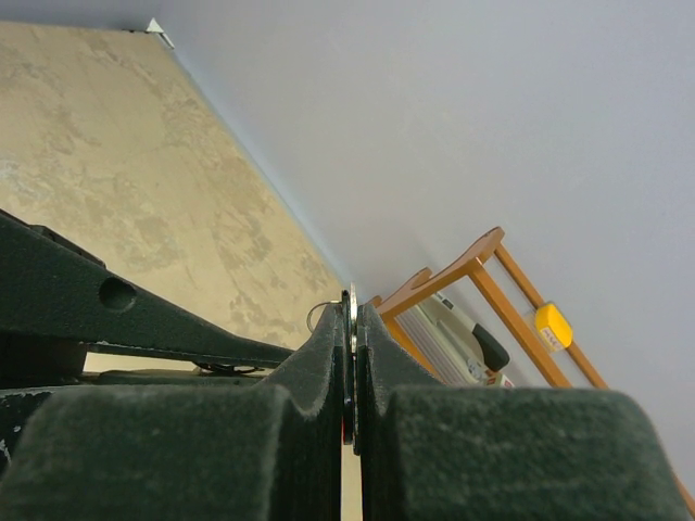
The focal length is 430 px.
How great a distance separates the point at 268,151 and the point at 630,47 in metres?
0.547

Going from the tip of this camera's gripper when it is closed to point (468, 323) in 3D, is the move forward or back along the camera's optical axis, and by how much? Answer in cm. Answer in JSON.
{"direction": "forward", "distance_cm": 40.9}

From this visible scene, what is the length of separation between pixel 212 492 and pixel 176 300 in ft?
1.778

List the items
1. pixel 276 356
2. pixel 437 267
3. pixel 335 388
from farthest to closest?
pixel 437 267, pixel 276 356, pixel 335 388

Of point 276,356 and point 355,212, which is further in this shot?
point 355,212

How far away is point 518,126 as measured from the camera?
55.9 centimetres

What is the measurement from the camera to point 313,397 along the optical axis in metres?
0.071

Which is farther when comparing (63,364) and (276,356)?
(276,356)

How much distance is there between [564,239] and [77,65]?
72.9 cm

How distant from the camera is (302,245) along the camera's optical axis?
0.729 m

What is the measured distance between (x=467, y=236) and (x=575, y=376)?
0.245 metres

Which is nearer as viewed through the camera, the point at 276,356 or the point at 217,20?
the point at 276,356

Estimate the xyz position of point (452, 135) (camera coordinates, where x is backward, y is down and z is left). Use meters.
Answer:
(-0.604, -0.186, -0.139)

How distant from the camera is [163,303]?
112mm

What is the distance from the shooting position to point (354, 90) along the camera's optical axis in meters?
0.649

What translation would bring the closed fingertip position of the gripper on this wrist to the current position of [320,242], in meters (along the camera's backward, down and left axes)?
(-0.616, -0.058, 0.059)

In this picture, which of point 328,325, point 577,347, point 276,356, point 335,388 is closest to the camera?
point 335,388

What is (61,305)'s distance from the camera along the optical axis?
0.088 metres

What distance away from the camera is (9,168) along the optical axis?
1.548 feet

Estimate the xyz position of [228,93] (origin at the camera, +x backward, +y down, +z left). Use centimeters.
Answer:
(-75.7, -30.7, 22.5)

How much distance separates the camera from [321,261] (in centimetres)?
74.2

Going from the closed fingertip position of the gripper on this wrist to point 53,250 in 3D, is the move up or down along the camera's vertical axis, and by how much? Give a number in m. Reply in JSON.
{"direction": "up", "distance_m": 0.019}

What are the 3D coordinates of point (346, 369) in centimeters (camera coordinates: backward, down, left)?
(-9.1, 2.2, 0.2)

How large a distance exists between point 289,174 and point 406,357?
698 mm

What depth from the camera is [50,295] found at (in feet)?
0.281

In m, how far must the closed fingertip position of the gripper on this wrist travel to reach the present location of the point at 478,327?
0.451

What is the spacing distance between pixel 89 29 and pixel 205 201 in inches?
12.91
